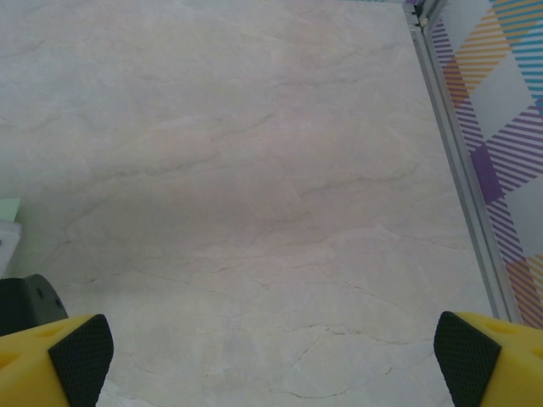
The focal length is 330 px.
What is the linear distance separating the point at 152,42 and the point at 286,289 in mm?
410

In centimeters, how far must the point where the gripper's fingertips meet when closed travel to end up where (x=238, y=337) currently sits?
27.6

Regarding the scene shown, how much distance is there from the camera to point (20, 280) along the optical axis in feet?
0.502

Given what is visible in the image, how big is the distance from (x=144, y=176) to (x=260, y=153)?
0.149 meters

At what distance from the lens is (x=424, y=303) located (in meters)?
0.376

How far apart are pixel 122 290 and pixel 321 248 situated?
0.225m

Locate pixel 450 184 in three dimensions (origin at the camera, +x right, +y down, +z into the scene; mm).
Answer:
(244, -27, 443)

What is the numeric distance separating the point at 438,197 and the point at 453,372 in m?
0.392

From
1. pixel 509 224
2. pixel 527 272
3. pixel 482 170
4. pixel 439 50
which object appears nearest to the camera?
pixel 527 272

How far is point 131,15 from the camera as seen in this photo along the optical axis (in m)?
0.516

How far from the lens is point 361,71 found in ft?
1.672

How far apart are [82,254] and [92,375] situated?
324mm

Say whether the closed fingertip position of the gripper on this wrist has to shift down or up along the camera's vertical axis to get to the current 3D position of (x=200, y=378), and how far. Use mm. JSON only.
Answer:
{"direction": "down", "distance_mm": 138}

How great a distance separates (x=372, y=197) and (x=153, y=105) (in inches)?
12.46

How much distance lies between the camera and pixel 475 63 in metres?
0.519

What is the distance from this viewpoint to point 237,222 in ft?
1.300

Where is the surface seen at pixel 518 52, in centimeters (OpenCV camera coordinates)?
(33.6, -20.4, 44.2)

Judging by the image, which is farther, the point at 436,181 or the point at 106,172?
the point at 436,181

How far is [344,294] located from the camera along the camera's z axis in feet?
1.225

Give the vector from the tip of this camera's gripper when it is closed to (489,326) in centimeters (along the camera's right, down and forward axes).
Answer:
(5.2, -0.6, -1.4)

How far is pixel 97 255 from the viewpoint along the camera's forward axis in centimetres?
36.8

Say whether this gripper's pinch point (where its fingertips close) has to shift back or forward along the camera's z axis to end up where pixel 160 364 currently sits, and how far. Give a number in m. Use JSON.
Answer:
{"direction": "forward", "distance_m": 0.238}

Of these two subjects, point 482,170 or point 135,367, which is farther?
point 482,170

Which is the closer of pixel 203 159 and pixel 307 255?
pixel 307 255

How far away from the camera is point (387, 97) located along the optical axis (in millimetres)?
494

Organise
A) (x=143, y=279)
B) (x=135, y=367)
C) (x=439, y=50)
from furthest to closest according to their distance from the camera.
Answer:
(x=439, y=50), (x=143, y=279), (x=135, y=367)

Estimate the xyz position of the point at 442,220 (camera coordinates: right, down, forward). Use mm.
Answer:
(222, 21, 420)
